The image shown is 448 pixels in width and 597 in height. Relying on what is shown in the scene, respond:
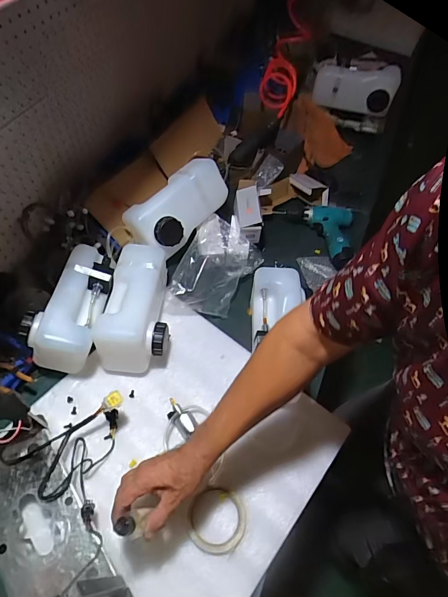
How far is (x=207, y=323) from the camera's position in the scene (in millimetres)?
852

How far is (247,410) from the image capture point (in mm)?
494

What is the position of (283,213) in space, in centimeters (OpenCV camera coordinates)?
(16.8, -24.0, 104.5)

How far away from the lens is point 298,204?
107.5cm

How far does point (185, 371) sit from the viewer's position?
78.5cm

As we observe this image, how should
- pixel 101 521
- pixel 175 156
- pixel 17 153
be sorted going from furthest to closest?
pixel 175 156 → pixel 17 153 → pixel 101 521

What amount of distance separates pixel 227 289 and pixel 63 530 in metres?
0.552

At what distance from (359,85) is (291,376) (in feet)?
3.734

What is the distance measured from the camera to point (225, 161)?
106.2cm

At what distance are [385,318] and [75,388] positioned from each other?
24.46 inches

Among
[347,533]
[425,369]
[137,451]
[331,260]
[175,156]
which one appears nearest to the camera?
[425,369]

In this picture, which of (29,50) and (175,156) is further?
(175,156)

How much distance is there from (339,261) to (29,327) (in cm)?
72.2

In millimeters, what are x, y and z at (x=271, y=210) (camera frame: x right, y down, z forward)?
(135, -250, 1052)

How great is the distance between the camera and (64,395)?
0.739 m

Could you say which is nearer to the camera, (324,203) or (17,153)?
(17,153)

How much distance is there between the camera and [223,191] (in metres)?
0.958

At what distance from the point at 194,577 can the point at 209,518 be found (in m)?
0.085

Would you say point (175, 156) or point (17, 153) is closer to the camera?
point (17, 153)

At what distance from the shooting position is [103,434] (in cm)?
69.9

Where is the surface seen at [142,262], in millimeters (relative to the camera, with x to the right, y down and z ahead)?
(-172, -75, 789)

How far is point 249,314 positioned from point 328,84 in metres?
0.874

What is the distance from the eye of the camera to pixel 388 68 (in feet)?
3.850
